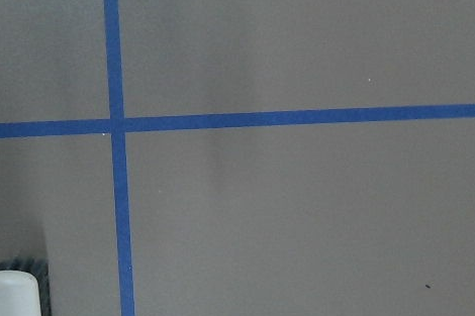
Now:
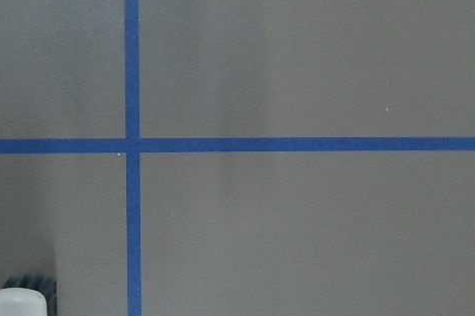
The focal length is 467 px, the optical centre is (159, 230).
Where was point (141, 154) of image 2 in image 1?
[127, 134]
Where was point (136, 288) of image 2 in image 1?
[127, 267]
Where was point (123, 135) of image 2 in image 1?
[108, 115]
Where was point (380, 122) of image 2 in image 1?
[363, 93]
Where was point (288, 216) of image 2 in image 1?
[275, 190]
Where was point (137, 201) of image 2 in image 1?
[125, 181]
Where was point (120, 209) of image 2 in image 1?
[108, 189]
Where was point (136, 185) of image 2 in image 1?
[123, 165]
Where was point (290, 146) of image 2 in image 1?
[275, 120]
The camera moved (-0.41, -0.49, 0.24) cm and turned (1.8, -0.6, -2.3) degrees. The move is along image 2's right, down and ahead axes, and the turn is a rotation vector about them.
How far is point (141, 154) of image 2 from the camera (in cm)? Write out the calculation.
In image 1: (127, 134)
Lens distortion: small
Without the rotation = (127, 134) rotated by (-1.8, 0.6, 2.3) degrees = (136, 148)
Shift in y = 148 - 154 = -6 px, too small to triangulate
Depth ≈ 33.0 cm
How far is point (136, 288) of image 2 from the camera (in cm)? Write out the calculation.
In image 1: (127, 267)
Lens distortion: small
Without the rotation = (127, 267) rotated by (-1.8, 0.6, 2.3) degrees = (130, 281)
Shift in y = 281 - 288 = -7 px, too small to triangulate
Depth ≈ 33.6 cm
